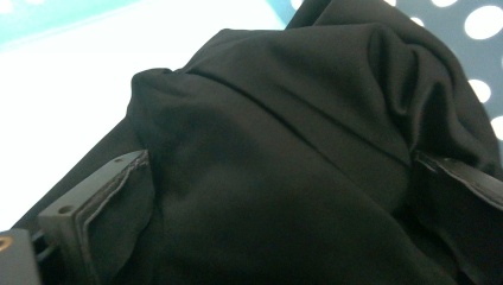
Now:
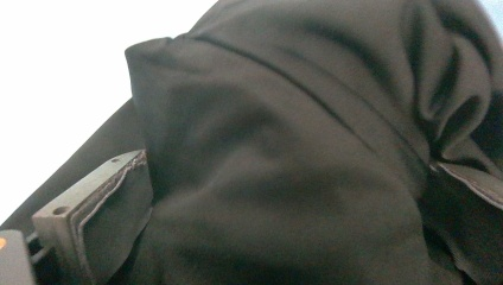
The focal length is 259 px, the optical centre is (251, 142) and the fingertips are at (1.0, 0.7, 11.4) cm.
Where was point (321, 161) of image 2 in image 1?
[290, 178]
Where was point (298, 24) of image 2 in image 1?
[271, 57]
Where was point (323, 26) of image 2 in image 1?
[294, 57]
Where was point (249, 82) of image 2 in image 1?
[228, 105]
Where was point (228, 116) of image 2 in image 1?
[212, 131]
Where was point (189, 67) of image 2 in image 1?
[181, 92]
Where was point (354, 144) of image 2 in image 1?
[317, 160]
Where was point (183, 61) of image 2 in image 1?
[177, 88]
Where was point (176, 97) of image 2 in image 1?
[169, 115]
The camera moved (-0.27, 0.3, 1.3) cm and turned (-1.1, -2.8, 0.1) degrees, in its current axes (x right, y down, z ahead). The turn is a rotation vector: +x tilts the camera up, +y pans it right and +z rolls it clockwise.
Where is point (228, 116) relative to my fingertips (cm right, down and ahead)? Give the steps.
Match in image 1: (212, 131)
Lens distortion: small
Corrected for the turn = (212, 131) rotated by (1.1, 2.8, -0.1) degrees = (225, 126)
Parallax in y = 126 - 116 = 10 px
Pixels from centre = 126 - 142 = -16 px
Depth = (focal length * move down - pixels from centre * move ahead) / parallax = (259 * 0.3 - (-16) * 1.3) / 10 = (77.7 - (-20.8)) / 10 = 98.5 / 10 = 9.8 cm
Right of the camera = (x - centre x) * depth / focal length = (228 - 251) * 9.8 / 259 = -0.9 cm
Down from the camera = (y - centre y) * depth / focal length = (116 - 142) * 9.8 / 259 = -1.0 cm
Offset = (right, down, depth) - fingertips = (-0.9, -1.0, 9.8) - (1.0, 0.7, 11.4) = (-1.9, -1.7, -1.6) cm
Would the fingertips close on that exact spot? no
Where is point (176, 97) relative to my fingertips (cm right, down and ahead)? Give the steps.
Match in image 1: (169, 115)
Lens distortion: small, but the point shifts too little to triangulate reliably
Estimated depth ≈ 11.3 cm
Right of the camera = (x - centre x) * depth / focal length = (176 - 251) * 11.3 / 259 = -3.3 cm
Down from the camera = (y - centre y) * depth / focal length = (97 - 142) * 11.3 / 259 = -2.0 cm
Offset = (right, down, depth) - fingertips = (-3.3, -2.0, 11.3) - (1.0, 0.7, 11.4) = (-4.3, -2.7, -0.1) cm
Would the fingertips close on that exact spot? no
